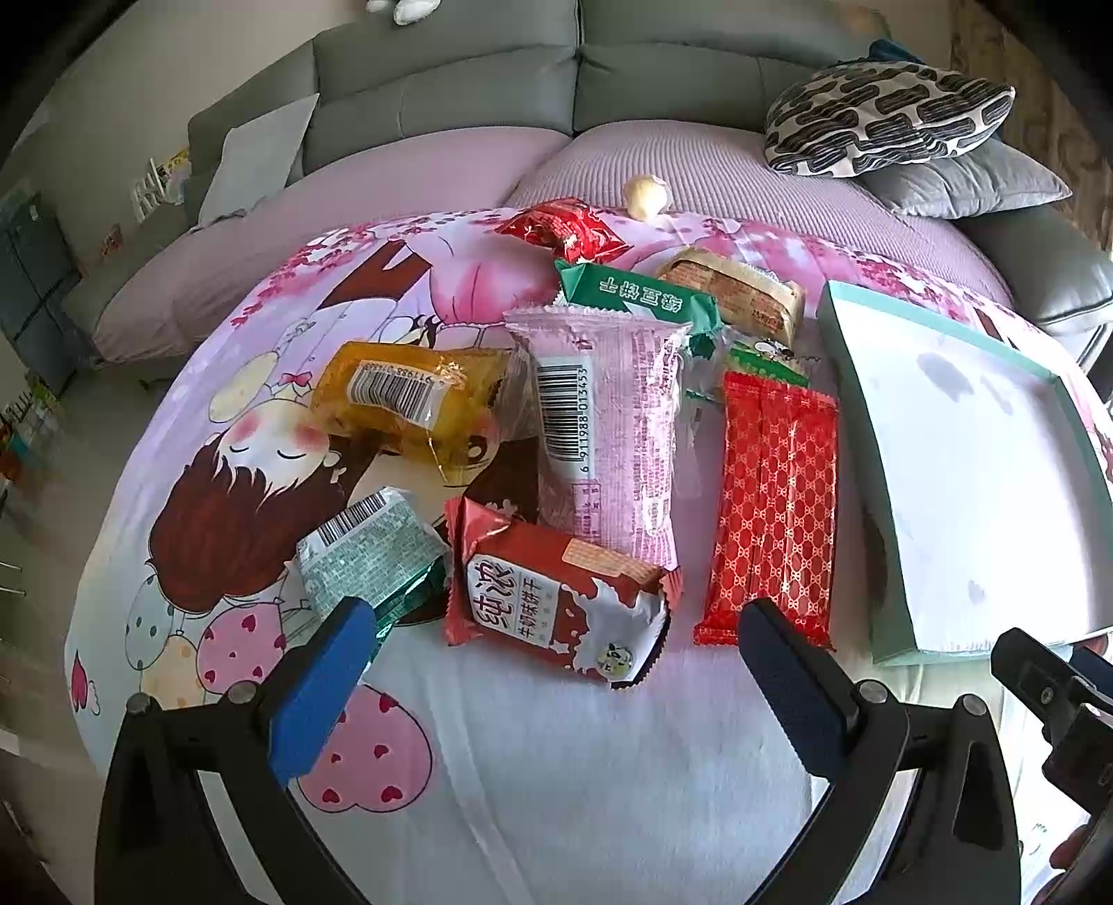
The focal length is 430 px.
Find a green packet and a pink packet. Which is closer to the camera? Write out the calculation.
Green packet: pixel (604, 287), depth ≈ 18.6 cm
Pink packet: pixel (604, 369), depth ≈ 13.3 cm
Depths: 13.3 < 18.6
Answer: pink packet
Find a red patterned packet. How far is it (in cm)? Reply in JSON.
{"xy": [774, 539], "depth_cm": 15.2}
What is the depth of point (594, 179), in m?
0.410
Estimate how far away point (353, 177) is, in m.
0.601
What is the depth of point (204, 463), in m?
0.214
